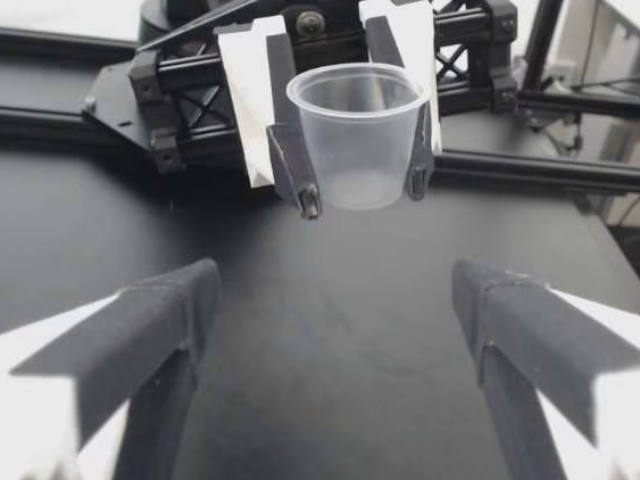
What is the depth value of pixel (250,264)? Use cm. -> 38.0 cm.
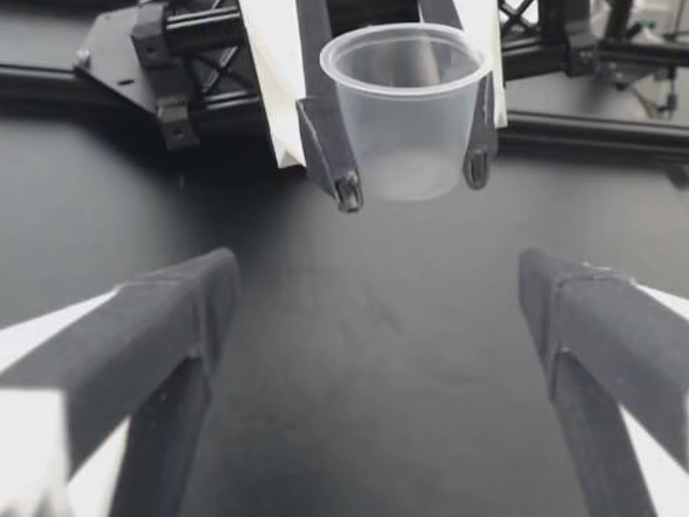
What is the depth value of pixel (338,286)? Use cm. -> 36.5 cm.
